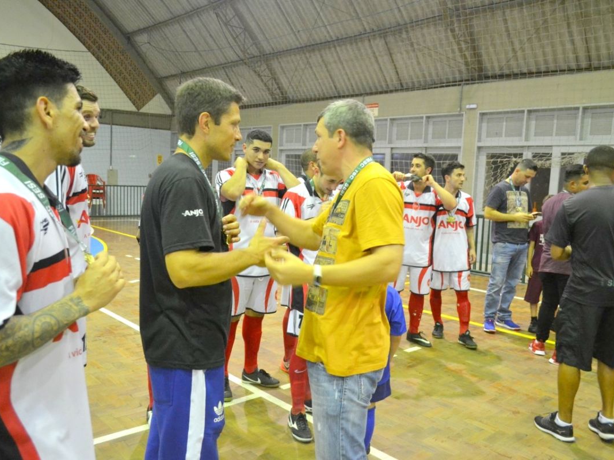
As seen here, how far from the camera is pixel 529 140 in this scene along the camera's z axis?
1062 cm

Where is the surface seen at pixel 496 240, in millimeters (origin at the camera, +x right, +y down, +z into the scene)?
(2395, 135, 6086)

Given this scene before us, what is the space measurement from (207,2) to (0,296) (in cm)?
1581

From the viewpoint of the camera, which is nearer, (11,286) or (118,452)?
(11,286)

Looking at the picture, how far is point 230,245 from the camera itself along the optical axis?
9.66ft

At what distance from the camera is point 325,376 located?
2003mm

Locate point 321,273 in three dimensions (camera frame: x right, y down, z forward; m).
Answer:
(0.05, 0.17, 1.80)

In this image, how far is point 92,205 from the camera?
17.7 m

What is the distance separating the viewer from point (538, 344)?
17.3 feet

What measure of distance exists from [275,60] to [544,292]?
12061 millimetres

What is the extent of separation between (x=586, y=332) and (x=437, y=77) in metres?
9.84

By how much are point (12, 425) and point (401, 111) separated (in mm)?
12619

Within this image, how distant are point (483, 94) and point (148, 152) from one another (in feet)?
45.7

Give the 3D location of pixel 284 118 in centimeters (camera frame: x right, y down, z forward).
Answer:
(-76, -375, 1609)

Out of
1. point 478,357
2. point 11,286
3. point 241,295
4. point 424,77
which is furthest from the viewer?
point 424,77

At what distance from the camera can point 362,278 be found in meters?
1.79

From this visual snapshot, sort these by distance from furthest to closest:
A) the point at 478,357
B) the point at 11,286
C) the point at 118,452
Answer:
the point at 478,357
the point at 118,452
the point at 11,286

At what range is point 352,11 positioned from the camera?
12.2m

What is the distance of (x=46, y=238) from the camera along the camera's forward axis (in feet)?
4.30

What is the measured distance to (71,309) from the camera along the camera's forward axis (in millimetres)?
1334

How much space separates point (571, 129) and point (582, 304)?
803 cm

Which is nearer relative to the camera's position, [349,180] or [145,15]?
[349,180]
